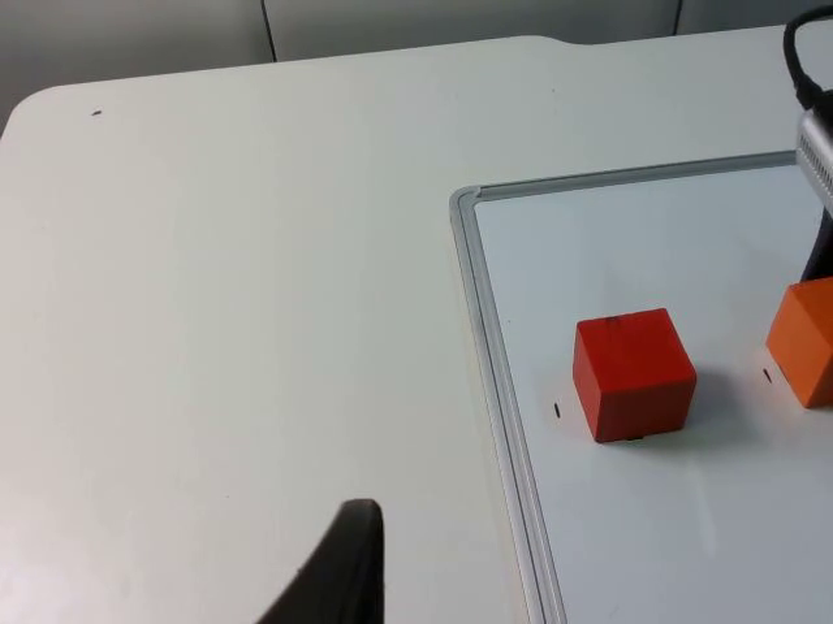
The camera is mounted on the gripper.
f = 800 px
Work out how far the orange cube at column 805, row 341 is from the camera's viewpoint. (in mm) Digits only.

442

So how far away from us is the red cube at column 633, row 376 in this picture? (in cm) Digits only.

41.0

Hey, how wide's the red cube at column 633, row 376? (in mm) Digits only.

68

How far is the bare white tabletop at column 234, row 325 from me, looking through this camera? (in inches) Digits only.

20.7

